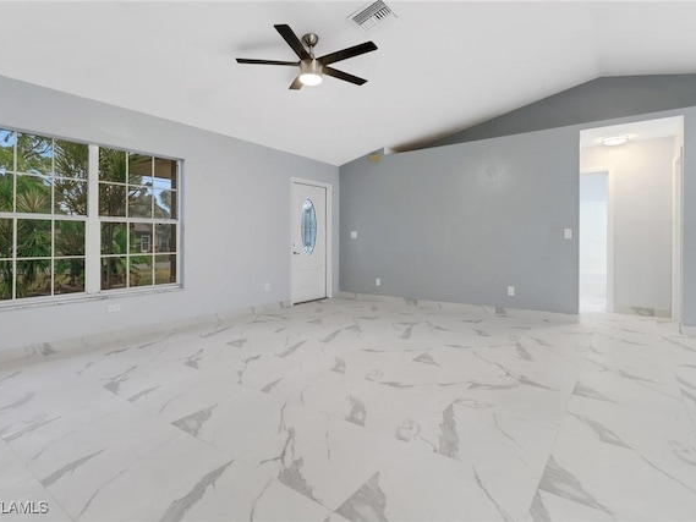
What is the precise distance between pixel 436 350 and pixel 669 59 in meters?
4.52

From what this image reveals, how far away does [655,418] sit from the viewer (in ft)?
7.02

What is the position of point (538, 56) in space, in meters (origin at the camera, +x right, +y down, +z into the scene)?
(2.30, -2.46, 4.24)

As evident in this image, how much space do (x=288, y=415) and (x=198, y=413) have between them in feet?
1.87

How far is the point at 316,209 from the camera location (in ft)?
21.6

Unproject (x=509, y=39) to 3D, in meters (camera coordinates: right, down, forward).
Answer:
(1.75, -2.40, 3.82)

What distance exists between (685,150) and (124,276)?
21.9ft

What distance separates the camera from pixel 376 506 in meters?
1.45

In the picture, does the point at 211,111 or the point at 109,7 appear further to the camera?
the point at 211,111

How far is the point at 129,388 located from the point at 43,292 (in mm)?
1882

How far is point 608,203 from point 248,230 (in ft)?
18.3

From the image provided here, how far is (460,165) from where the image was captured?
5.63 m

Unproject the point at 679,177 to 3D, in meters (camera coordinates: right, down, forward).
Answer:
(4.47, -1.12, 4.71)

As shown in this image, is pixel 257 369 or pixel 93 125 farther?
pixel 93 125

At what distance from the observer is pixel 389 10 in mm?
3130

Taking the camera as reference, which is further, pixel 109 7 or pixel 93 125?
pixel 93 125

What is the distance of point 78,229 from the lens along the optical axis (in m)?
3.85

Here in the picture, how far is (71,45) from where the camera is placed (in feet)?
9.92

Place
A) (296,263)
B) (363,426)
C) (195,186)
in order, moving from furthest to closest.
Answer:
(296,263), (195,186), (363,426)

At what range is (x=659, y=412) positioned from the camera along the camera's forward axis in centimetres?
222

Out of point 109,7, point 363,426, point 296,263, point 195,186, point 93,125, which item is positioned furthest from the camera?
point 296,263

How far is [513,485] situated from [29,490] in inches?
83.7

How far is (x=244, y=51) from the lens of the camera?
3.41 meters
